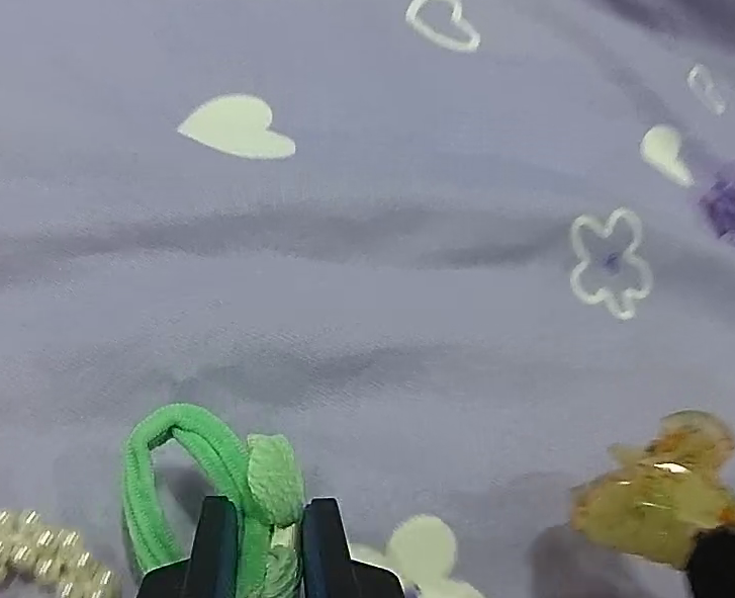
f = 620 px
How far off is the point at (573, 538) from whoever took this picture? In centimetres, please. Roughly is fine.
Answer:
16 centimeters
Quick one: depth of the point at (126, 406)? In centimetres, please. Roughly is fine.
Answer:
14 centimeters
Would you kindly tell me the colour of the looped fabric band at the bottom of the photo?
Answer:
Bright green.
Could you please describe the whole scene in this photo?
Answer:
A gripper is at the bottom edge, with a looped fabric band at its jaws, above a wrinkled cloth printed with hearts and flowers. A beaded item lies at the lower left, and a shiny translucent object is at the lower right. Part of another item is visible at the right edge.
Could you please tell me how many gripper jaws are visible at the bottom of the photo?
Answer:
Two gripper jaws are visible.
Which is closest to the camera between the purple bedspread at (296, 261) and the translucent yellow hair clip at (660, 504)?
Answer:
the translucent yellow hair clip
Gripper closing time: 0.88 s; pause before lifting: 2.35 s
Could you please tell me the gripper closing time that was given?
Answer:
0.88 s
